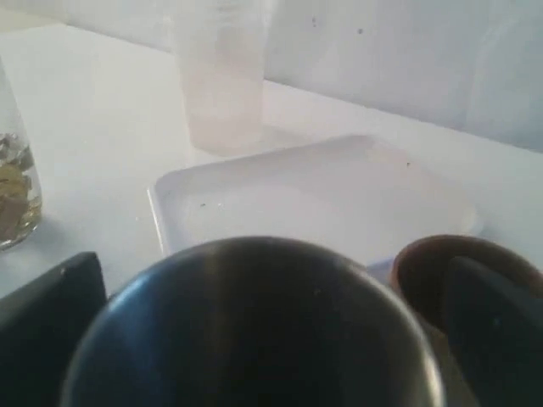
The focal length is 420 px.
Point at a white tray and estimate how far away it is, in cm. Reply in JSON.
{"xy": [323, 196], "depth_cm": 37.1}
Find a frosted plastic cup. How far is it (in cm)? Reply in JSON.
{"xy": [222, 75], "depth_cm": 42.4}
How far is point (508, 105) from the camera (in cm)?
43.2
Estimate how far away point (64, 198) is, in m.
0.383
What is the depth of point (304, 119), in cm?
52.1
